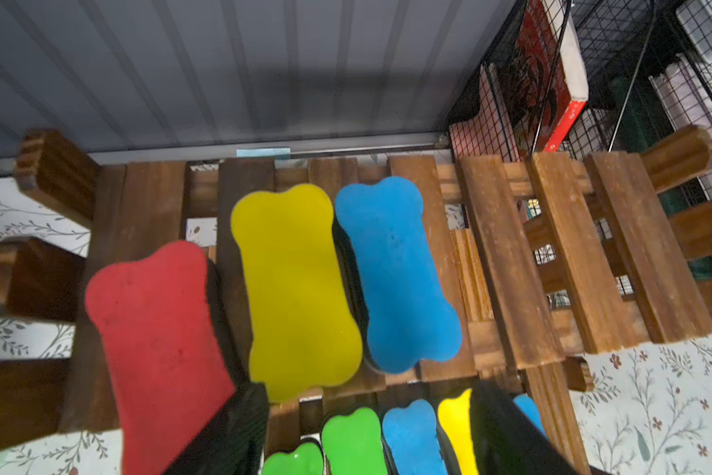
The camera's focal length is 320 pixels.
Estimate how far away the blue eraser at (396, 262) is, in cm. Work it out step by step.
Actual size ≈ 6.4 cm
Opposite edges: (377, 184), (420, 360)
Apparent size = √((420 − 377)² + (360 − 184)²) = 181 px
Depth = focal length × actual size / apparent size = 320 × 6.4 / 181 = 11.3 cm
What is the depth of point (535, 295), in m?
0.152
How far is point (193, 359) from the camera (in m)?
0.103
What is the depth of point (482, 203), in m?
0.167
